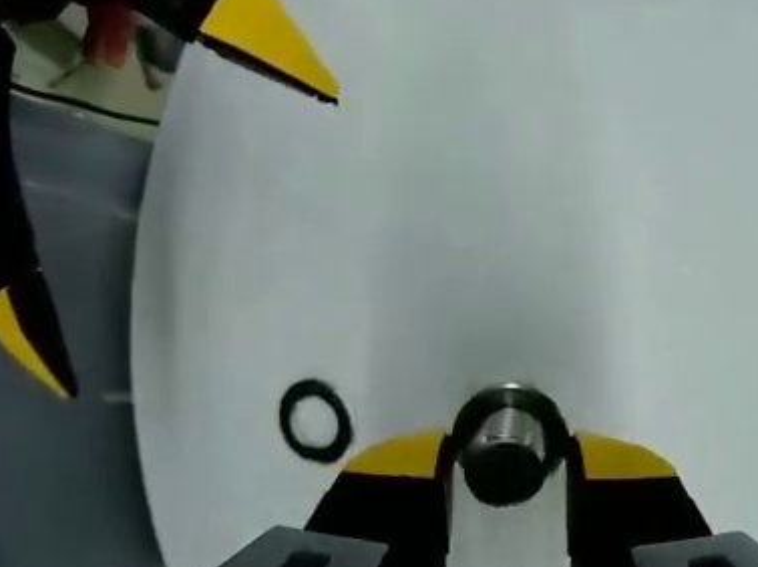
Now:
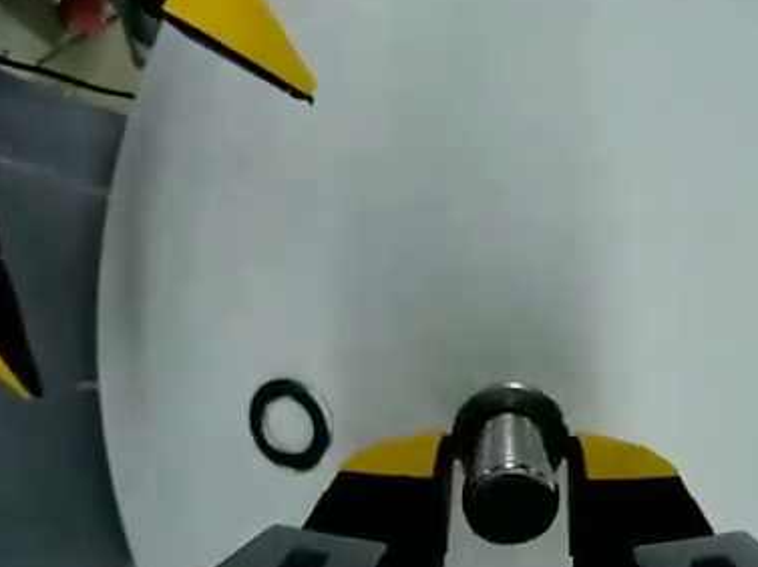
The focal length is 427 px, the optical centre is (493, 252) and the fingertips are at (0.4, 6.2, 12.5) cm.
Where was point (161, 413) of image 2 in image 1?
[193, 414]
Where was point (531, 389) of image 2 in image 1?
[529, 388]
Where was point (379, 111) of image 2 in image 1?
[390, 128]
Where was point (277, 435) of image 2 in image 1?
[305, 432]
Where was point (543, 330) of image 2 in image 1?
[545, 333]
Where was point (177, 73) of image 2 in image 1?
[201, 94]
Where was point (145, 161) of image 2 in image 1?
[174, 179]
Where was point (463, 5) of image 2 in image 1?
[464, 31]
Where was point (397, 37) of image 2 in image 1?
[405, 61]
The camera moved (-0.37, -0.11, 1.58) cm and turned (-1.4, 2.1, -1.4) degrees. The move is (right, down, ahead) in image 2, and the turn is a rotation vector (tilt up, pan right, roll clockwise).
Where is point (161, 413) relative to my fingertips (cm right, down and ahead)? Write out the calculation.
Same point in image 1: (193, 414)
Lens distortion: too large to triangulate
Depth ~ 13.8 cm
Right of the camera ~ -14.8 cm
Down from the camera ~ 7.2 cm
From the fingertips = (right, down, depth) - fingertips = (-14.8, 7.2, 13.8) - (0.4, 6.2, 12.5) = (-15.2, 1.0, 1.3) cm
Is that point where the fingertips would close? no
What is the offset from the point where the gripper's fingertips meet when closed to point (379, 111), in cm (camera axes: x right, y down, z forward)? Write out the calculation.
Same point in image 1: (390, 128)
Lens distortion: small
Corrected for the turn = (390, 128) rotated by (1.4, -2.1, 1.4) degrees = (376, 113)
Parallax in x = 376 - 379 = -3 px, too small to triangulate
Depth ~ 16.0 cm
Right of the camera ~ -4.6 cm
Down from the camera ~ -5.7 cm
From the fingertips = (right, down, depth) - fingertips = (-4.6, -5.7, 16.0) - (0.4, 6.2, 12.5) = (-5.0, -11.9, 3.5) cm
Is that point where the fingertips would close? no
